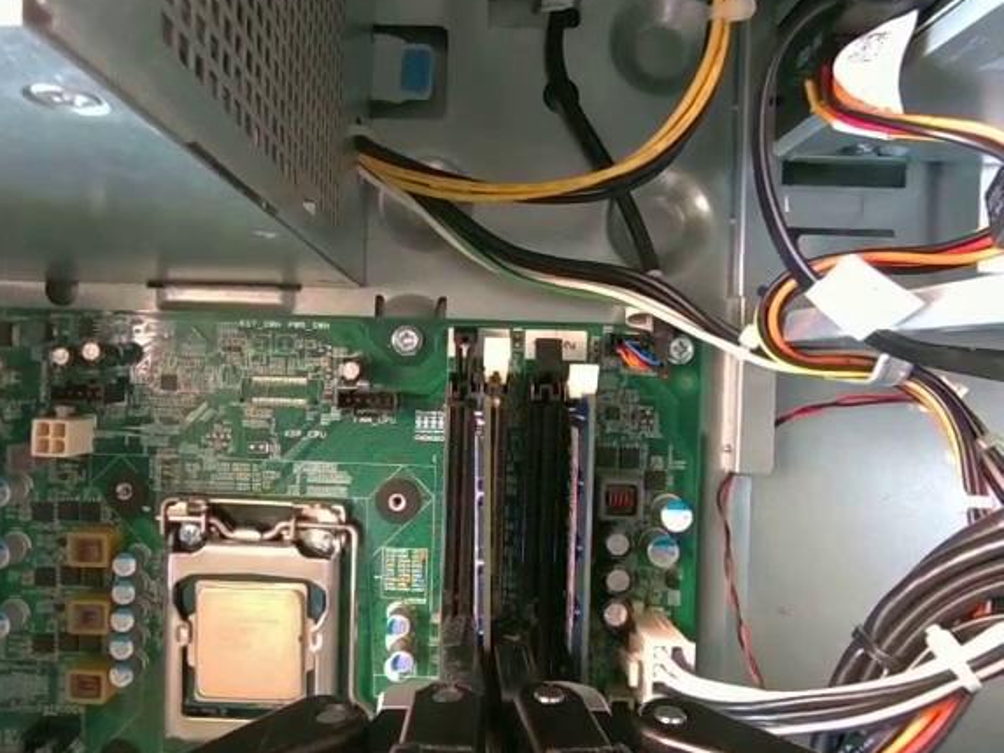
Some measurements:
Q: Not the length, the width: how wide is the dull silver metal lid? A rough figure will do.
A: 32 mm.
Q: Please determine how far apart the glossy green motherboard at (288, 401) and the dull silver metal lid at (247, 638) are. A rough figure will do.
A: 63 mm.
